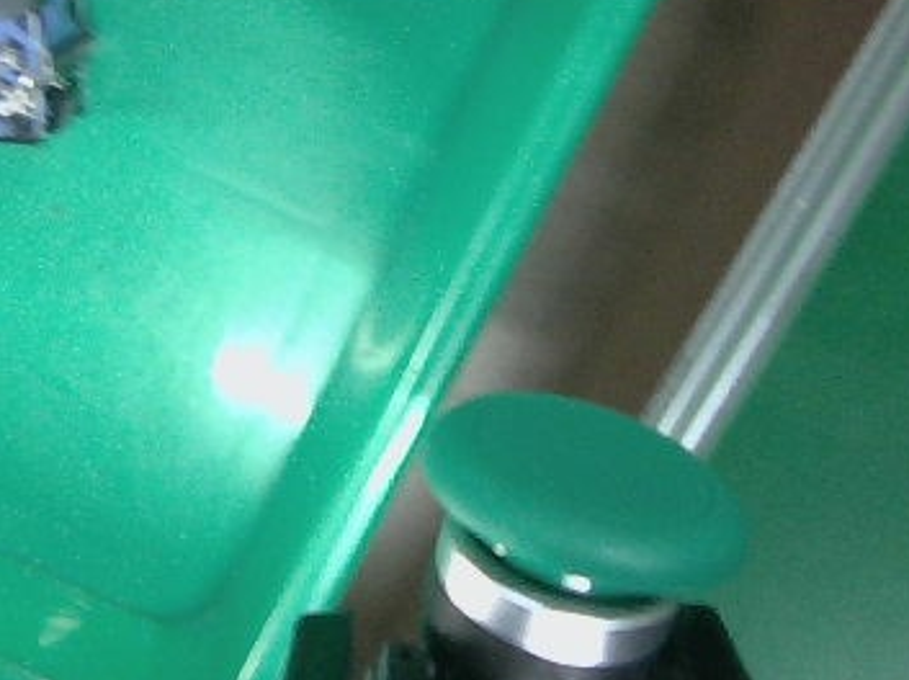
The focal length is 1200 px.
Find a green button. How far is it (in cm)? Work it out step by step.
Pixel: (590, 500)
Endpoints: (421, 450), (742, 546)
Apparent size = sqrt((742 - 421)^2 + (546 - 450)^2) = 335 px
Actual size ≈ 3.8 cm
Depth = focal length * actual size / apparent size = 1200 * 3.8 / 335 = 13.6 cm
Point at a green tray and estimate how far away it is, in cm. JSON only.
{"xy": [45, 418], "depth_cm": 27.0}
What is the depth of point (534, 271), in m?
0.260
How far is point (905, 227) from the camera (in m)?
0.219
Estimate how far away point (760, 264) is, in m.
0.203
